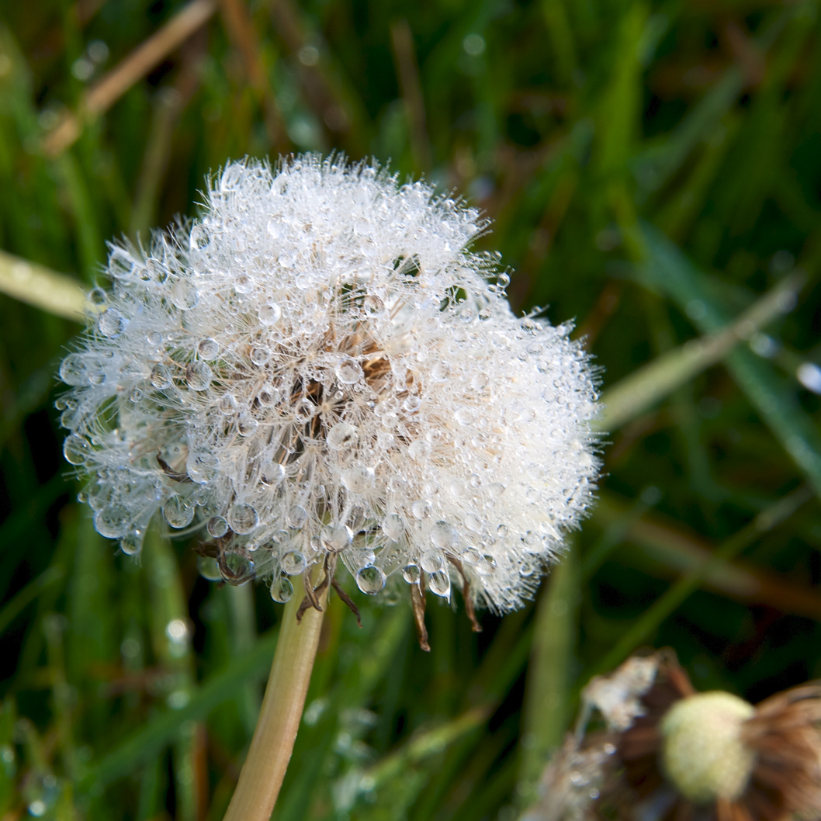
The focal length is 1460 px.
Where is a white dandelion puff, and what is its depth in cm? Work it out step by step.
Location: (334, 389)
Endpoints: (92, 322), (597, 465)
Size in pixels = sqrt((597 - 92)^2 + (465 - 322)^2) = 525 px
Actual size: about 3.7 cm
Depth = focal length * actual size / size in pixels = 1460 * 3.7 / 525 = 10.3 cm
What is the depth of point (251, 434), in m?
0.100
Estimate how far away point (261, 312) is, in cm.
10.1
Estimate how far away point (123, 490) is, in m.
0.105
